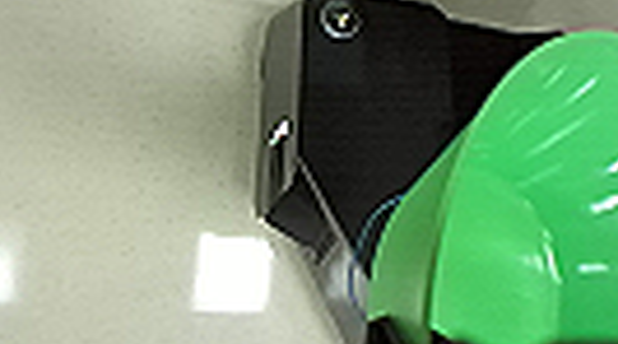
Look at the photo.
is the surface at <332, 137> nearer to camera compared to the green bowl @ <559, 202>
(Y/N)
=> N
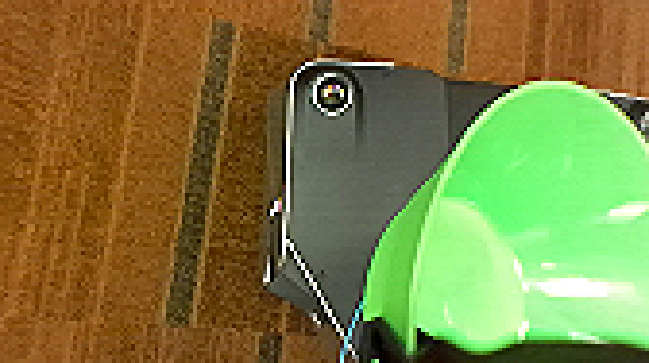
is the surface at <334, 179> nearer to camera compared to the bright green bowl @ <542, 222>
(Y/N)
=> N
